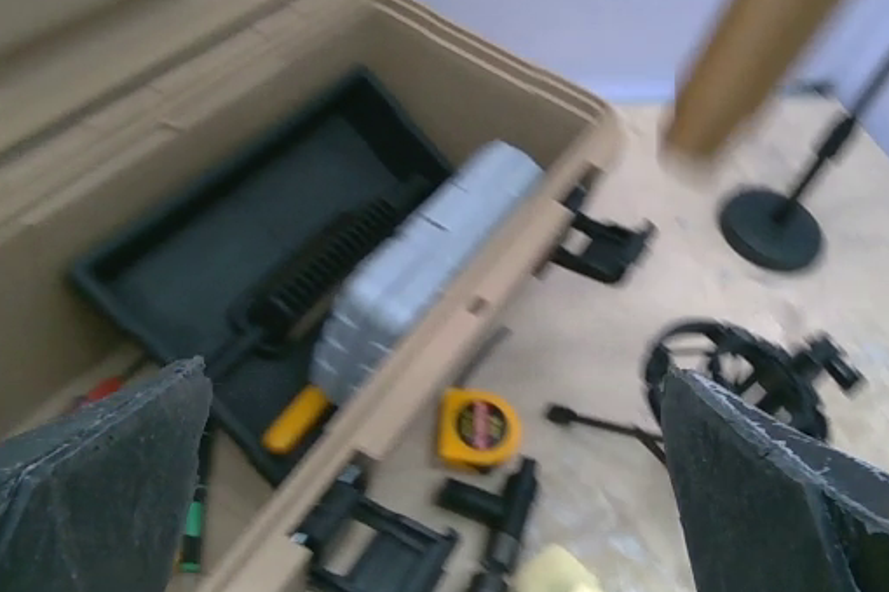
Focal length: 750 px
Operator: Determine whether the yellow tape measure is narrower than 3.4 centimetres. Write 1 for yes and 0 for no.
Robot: 0
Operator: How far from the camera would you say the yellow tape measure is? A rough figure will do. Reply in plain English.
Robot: It's 53 centimetres away.
